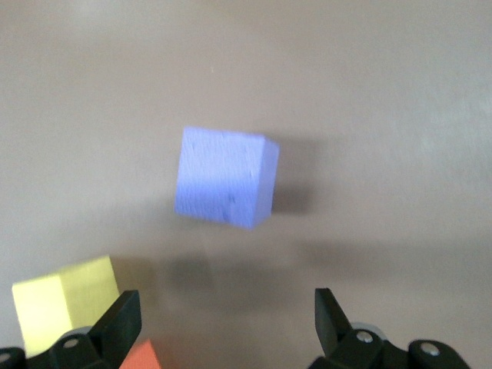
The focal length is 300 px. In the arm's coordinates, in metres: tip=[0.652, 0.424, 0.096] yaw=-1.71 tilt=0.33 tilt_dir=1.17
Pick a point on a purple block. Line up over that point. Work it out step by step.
Purple block: at (227, 168)
Where the gripper would land: (269, 251)
Offset right in the picture ≈ -0.013 m
Offset up in the picture ≈ 0.070 m
Picture right, in the arm's axes = (cos(yaw), sin(yaw)) = (cos(-1.71), sin(-1.71)) = (-0.139, -0.990)
Picture up, in the arm's axes = (-sin(yaw), cos(yaw)) = (0.990, -0.139)
Move = offset right × picture right + offset up × picture up = -0.013 × (-0.139, -0.990) + 0.070 × (0.990, -0.139) = (0.071, 0.003) m
Target = tip + move = (0.652, 0.424) + (0.071, 0.003) = (0.723, 0.427) m
Length of the move = √(0.071² + 0.003²) = 0.071 m
Lined up to begin with (within 0.02 m)? 0.071 ≥ 0.02, so no
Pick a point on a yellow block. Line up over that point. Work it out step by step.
Yellow block: at (65, 300)
Where the gripper would land: (269, 251)
Offset right in the picture ≈ -0.163 m
Offset up in the picture ≈ -0.039 m
Picture right, in the arm's axes = (cos(yaw), sin(yaw)) = (cos(-1.71), sin(-1.71)) = (-0.139, -0.990)
Picture up, in the arm's axes = (-sin(yaw), cos(yaw)) = (0.990, -0.139)
Move = offset right × picture right + offset up × picture up = -0.163 × (-0.139, -0.990) + (-0.039) × (0.990, -0.139) = (-0.016, 0.167) m
Target = tip + move = (0.652, 0.424) + (-0.016, 0.167) = (0.636, 0.591) m
Length of the move = √((-0.016)² + 0.167²) = 0.168 m
Lined up to begin with (within 0.02 m)? 0.168 ≥ 0.02, so no
